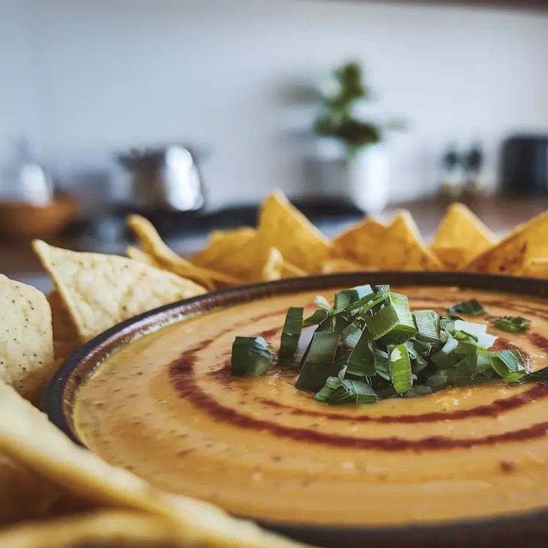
**Question:** What's the camera's distance to the tortilla chip seen at column 108, row 288? Reply in plain English.
**Answer:** 0.238 meters, roughly.

**Question:** The green onion garnish seen at column 388, row 349 — depth? Reply in plain English.
**Answer:** That's 0.199 meters.

**Question:** Does the chopped green onion seen at column 346, row 392 fall at a range of less than 0.4 meters from the camera? Write 1 for yes and 0 for no.
**Answer:** 1

**Question:** What's the camera's distance to pixel column 296, row 330? Reply in plain English.
**Answer:** The depth is 0.210 meters.

**Question:** Which lies at a shorter distance from the camera: pixel column 400, row 252 or pixel column 405, row 446? Reply in plain English.
**Answer:** That would be pixel column 405, row 446.

**Question:** Calculate the distance from the chopped green onion seen at column 346, row 392 to the tortilla chip seen at column 108, row 288. Reply in plain English.
**Answer:** 0.080 meters or so.

**Question:** I'm checking: pixel column 431, row 378 further than 0.5 meters from the camera? Write 1 for yes and 0 for no.
**Answer:** 0

**Question:** Can you estimate how far the green onion garnish seen at column 388, row 349 is from pixel column 431, row 378? Reply in plain English.
**Answer:** I'd say 0.011 meters.

